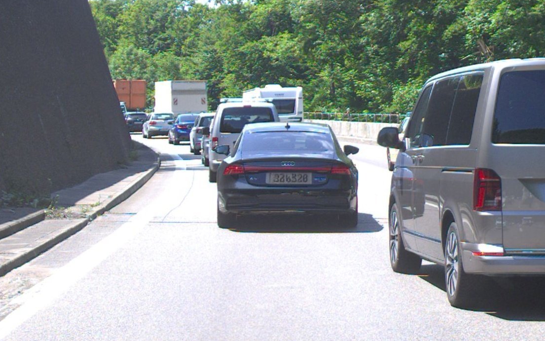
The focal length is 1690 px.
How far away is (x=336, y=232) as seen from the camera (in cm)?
2157

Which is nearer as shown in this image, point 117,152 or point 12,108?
point 12,108

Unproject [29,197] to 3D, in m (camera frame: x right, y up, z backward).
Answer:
(-3.41, -0.38, -23.79)

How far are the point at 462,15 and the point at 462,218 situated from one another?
67.6m

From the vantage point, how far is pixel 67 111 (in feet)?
107

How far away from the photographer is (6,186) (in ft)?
75.5

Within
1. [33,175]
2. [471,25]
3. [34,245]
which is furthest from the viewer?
[471,25]

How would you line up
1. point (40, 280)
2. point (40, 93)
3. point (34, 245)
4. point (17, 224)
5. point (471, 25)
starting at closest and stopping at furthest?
point (40, 280)
point (34, 245)
point (17, 224)
point (40, 93)
point (471, 25)

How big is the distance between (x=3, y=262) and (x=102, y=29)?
33.1m

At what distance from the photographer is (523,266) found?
1187cm

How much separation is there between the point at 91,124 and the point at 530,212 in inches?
995

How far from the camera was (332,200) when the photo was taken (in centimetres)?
2119

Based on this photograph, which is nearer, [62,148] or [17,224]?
[17,224]

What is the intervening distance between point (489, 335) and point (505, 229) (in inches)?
32.1

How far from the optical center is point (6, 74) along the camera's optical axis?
2582 cm

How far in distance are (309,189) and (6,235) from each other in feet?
13.6

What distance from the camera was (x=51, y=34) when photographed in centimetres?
3370

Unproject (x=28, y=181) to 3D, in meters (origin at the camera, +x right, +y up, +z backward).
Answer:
(-3.53, -0.16, -24.56)

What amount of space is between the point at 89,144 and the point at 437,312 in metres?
21.2

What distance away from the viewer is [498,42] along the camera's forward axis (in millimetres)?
71803

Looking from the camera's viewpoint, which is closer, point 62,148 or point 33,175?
point 33,175

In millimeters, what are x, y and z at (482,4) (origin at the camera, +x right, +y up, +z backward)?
(9628, 7544, -77142)

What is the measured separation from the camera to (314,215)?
21655 millimetres
